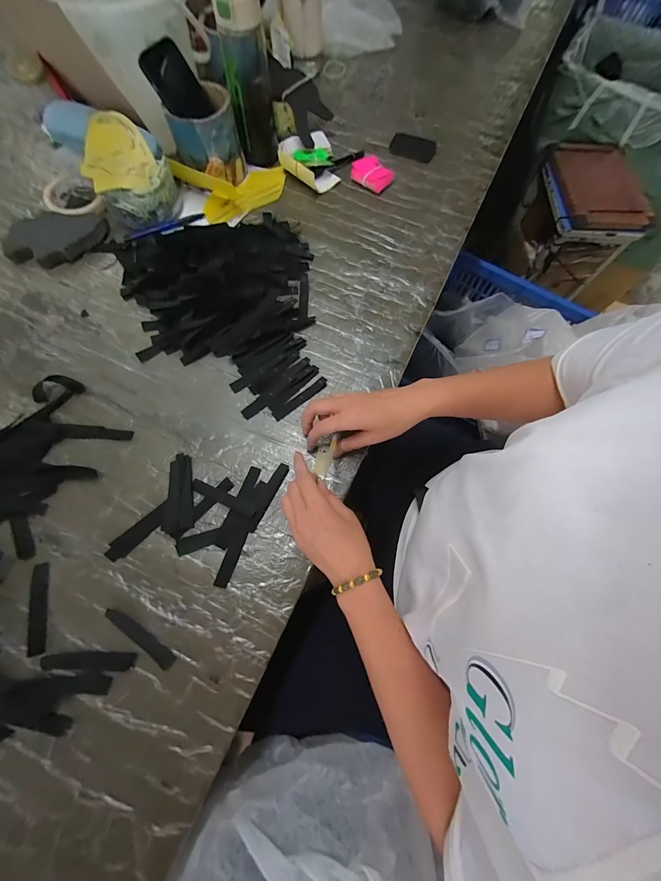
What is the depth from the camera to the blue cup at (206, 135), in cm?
53.6
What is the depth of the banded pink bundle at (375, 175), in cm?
58.6
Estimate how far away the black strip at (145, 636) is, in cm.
34.0
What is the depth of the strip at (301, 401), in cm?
43.9
